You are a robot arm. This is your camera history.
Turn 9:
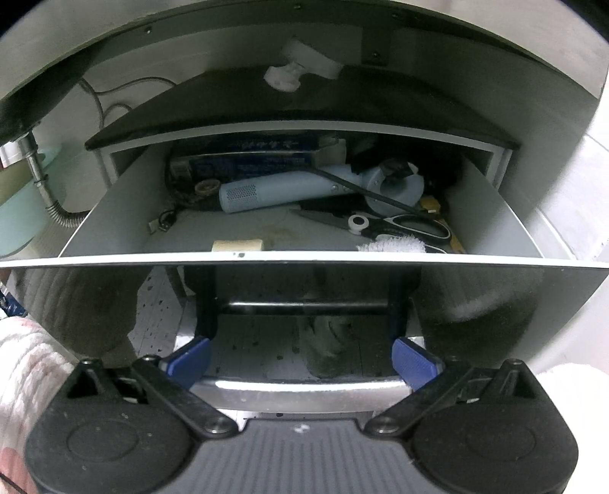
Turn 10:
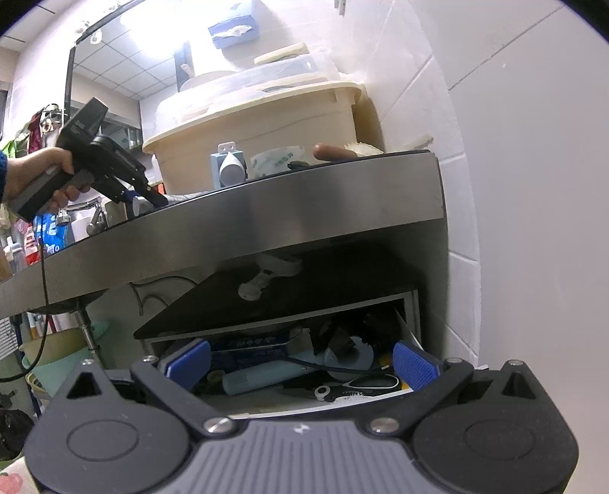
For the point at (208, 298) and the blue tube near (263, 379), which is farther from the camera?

point at (208, 298)

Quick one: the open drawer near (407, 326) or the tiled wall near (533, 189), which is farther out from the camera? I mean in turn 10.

open drawer

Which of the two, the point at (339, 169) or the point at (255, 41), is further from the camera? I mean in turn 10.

point at (255, 41)

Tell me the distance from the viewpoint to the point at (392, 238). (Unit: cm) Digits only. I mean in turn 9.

29.2

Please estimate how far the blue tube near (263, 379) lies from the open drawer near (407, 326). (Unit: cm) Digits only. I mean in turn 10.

24.1

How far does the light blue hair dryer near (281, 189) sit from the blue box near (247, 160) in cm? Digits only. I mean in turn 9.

7.1

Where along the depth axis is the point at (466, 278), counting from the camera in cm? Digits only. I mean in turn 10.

25.6

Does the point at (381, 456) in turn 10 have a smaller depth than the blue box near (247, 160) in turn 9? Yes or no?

Yes

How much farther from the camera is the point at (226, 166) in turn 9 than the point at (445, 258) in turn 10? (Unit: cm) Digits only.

4.9

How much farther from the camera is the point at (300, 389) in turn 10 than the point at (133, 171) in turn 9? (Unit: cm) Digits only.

14.9

